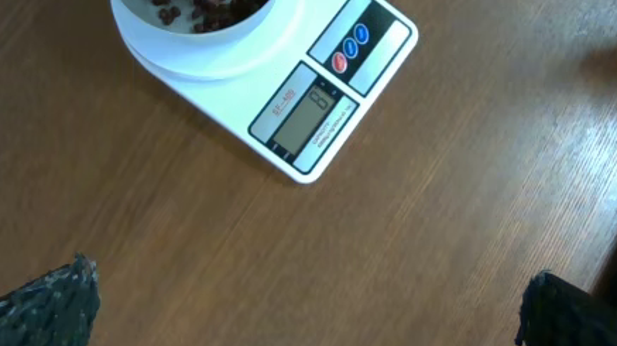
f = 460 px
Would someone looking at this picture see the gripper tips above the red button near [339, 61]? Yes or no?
No.
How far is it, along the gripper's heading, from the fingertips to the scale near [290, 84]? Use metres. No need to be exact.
Around 0.25 metres.
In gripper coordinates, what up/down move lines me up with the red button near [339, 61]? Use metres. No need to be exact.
0.03 metres down.
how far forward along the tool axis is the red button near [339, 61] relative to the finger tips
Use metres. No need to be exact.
Around 0.27 metres.
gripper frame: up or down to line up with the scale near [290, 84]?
Down.
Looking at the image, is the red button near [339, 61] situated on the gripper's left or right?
Right.
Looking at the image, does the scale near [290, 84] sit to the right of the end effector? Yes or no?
No.
